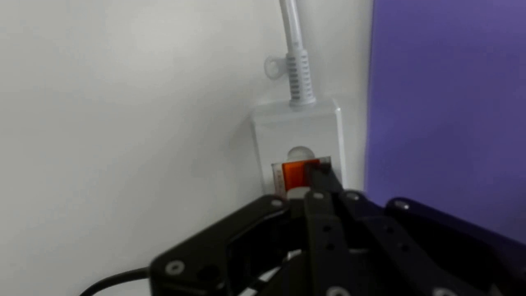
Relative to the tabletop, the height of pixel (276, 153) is 0.031m.
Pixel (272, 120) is 0.030m above the tabletop.
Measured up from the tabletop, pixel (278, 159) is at 0.032m.
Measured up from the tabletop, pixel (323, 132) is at 0.032m.
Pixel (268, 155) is 0.031m above the tabletop.
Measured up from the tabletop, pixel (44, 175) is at 0.000m.
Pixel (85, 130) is 0.000m above the tabletop.
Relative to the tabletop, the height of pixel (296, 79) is 0.015m.
